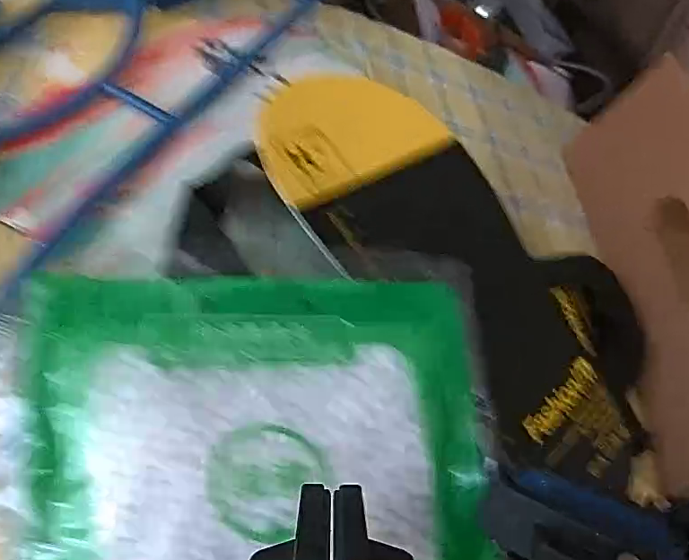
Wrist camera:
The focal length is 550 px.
Camera-to-surface at (178,118) range? [metres] Just the number. Answer: 0.210
What's the distance from my viewpoint to the surface at (369,31)? [metres] Just the number. Answer: 0.323
need distance the surface at (41,301) to the surface at (369,31)
[metres] Just the number. Answer: 0.263
whats closer to the camera the surface at (41,301) or the surface at (402,80) Answer: surface at (41,301)
Given the surface at (675,374) and the surface at (414,59), return the one farther from the camera. Answer: surface at (414,59)
Are the camera and the surface at (482,135) separated by more than 0.13 metres? Answer: yes
